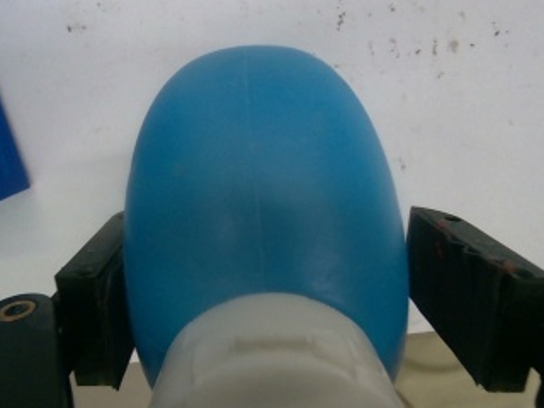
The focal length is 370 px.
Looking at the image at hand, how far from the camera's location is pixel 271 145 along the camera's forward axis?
0.08 meters

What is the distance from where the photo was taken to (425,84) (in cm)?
20.8

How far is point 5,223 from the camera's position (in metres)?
0.22

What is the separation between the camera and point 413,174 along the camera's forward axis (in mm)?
225

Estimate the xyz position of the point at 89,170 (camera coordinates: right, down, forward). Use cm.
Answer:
(-10.8, -2.0, 21.1)

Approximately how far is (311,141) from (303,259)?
0.03 m

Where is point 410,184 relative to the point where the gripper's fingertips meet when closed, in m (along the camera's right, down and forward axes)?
(0.081, -0.019, 0.113)

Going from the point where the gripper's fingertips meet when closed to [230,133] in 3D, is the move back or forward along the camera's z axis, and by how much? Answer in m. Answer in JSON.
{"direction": "back", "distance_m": 0.035}

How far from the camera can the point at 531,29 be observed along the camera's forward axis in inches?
7.97

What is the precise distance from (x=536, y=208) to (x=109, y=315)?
25.5 cm

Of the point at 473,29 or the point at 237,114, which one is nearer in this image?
the point at 237,114

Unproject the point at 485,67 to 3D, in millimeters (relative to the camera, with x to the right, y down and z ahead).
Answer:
(115, -74, 207)

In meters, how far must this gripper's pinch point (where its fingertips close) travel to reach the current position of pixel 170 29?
0.14

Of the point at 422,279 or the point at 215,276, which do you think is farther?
the point at 422,279

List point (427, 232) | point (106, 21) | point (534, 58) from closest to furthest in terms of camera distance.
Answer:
point (427, 232) < point (106, 21) < point (534, 58)

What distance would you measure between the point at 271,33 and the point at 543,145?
0.555 feet

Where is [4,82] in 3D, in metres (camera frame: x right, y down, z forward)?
(-0.147, -0.067, 0.191)

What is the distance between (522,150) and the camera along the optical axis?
0.22m

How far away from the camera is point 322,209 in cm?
7.7

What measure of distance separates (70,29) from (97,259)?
16.4 centimetres

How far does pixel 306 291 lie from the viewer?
73 millimetres

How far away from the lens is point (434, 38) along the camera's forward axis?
20.0 centimetres

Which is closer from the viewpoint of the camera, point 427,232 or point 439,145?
point 427,232

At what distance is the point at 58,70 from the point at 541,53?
0.852 feet

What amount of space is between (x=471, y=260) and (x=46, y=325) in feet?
0.29

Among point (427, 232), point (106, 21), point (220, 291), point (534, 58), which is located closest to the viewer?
point (220, 291)

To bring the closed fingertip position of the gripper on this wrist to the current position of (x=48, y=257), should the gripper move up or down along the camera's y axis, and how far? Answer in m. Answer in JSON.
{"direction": "down", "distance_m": 0.027}
